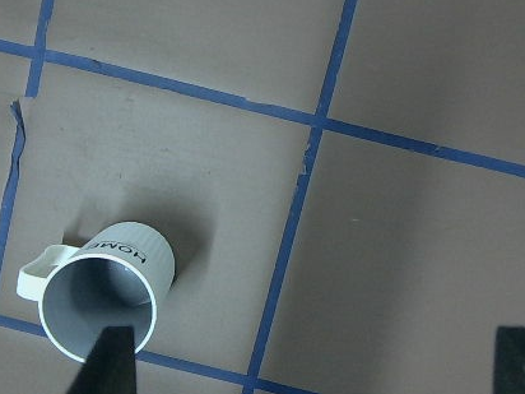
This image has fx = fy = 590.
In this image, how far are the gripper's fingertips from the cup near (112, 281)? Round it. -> Close to 39 cm.
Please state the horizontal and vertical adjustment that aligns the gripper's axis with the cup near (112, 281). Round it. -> Move the gripper 15 cm left and 12 cm down.
